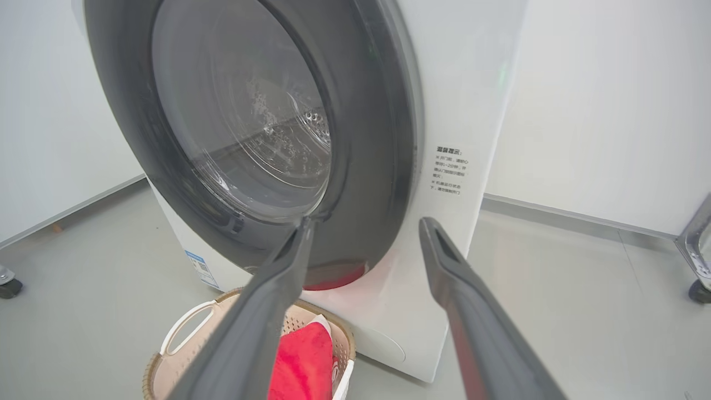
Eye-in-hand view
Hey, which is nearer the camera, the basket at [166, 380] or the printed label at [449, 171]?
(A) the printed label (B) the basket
(A)
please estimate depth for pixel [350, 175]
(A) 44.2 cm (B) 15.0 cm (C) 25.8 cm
(C)
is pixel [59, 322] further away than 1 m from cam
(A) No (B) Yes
(A)
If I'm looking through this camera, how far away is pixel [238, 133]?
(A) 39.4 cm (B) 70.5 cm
(A)
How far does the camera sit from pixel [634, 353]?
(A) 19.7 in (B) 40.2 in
(A)
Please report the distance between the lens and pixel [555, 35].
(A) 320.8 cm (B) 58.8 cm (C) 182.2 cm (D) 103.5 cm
(B)
